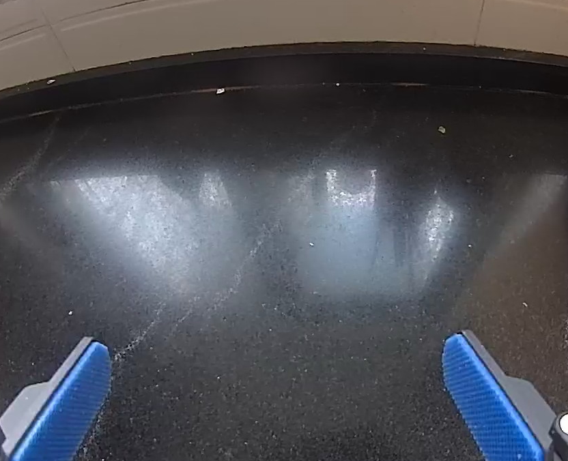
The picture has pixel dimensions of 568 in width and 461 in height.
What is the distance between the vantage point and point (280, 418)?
261 mm

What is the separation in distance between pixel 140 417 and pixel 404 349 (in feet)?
0.635

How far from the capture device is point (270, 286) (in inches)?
12.23

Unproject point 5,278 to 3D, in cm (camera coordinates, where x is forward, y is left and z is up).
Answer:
(34.4, 27.2, -4.8)

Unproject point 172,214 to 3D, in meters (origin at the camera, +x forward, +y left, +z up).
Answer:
(0.355, 0.096, 0.014)

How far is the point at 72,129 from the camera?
436 millimetres

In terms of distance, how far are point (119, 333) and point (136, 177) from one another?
0.500ft

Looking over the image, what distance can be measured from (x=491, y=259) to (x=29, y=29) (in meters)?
0.514

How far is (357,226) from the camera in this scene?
32.7 cm

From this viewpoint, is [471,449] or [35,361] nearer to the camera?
[471,449]

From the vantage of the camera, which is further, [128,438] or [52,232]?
[52,232]

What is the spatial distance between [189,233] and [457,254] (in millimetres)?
216

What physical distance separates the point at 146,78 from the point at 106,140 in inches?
3.14

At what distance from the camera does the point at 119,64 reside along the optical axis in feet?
1.372

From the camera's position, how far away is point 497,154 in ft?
1.133

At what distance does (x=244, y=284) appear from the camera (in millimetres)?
314

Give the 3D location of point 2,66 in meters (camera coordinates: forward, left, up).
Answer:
(0.411, 0.354, 0.206)

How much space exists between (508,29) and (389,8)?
0.124 meters

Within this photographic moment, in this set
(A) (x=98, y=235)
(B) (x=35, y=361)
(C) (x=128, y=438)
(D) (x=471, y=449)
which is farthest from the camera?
(A) (x=98, y=235)

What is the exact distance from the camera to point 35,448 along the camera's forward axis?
2.71 inches

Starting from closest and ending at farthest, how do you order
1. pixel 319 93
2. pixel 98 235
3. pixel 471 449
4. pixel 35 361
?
pixel 471 449
pixel 35 361
pixel 98 235
pixel 319 93

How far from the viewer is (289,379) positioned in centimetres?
27.4

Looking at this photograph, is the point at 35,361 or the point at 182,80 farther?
the point at 182,80
